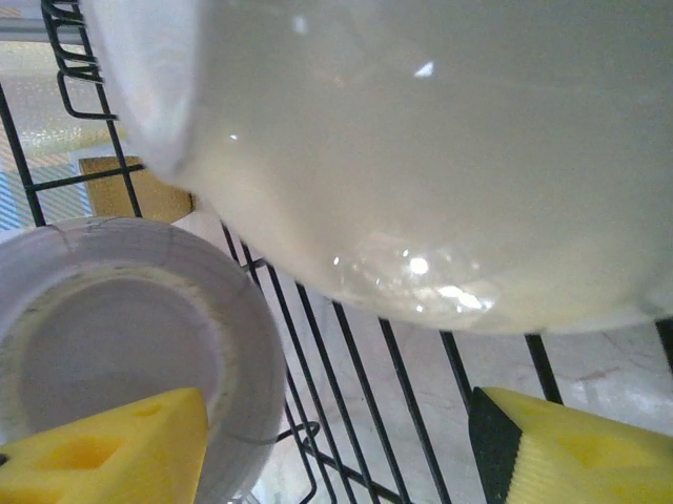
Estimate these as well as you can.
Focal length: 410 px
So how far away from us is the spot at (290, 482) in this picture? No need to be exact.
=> roughly 36 cm
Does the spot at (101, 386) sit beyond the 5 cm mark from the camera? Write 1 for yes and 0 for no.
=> 1
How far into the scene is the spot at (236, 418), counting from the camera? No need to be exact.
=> roughly 11 cm
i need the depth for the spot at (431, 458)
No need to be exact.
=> roughly 16 cm
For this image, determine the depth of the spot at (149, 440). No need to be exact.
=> roughly 7 cm
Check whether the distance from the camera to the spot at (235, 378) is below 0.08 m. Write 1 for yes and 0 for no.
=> 0
